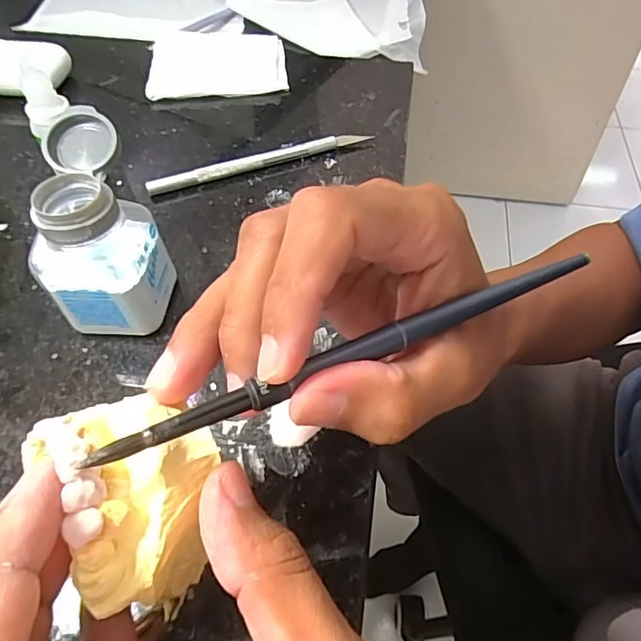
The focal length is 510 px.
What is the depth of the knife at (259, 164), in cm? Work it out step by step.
Opposite edges: (147, 191), (367, 135)
Physical span across the view: about 13.8 cm
Span in pixels = sqrt((367 - 147)^2 + (191 - 135)^2) = 227 px
Distance from the camera = focal length * physical span / span in pixels = 510 * 13.8 / 227 = 31.0 cm
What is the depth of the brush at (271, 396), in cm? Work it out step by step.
Opposite edges: (81, 467), (589, 257)
Physical span across the view: about 16.0 cm
Span in pixels = sqrt((589 - 81)^2 + (467 - 257)^2) = 550 px
Distance from the camera = focal length * physical span / span in pixels = 510 * 16.0 / 550 = 14.8 cm
